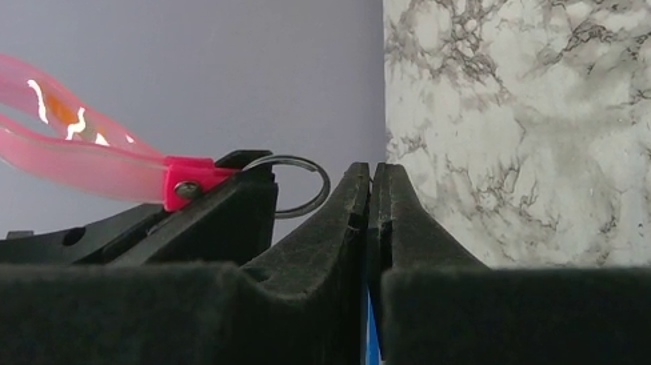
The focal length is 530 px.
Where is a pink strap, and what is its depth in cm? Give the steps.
Position in the image: (96, 156)
Opposite edges: (65, 184), (101, 114)
Span in pixels = sqrt((101 - 65)**2 + (184 - 114)**2) = 79 px
True span ~ 2.2 cm
Depth = focal length * true span / span in pixels = 530 * 2.2 / 79 = 14.8 cm
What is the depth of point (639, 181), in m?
0.25
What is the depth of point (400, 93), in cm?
66.3
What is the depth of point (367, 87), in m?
0.78
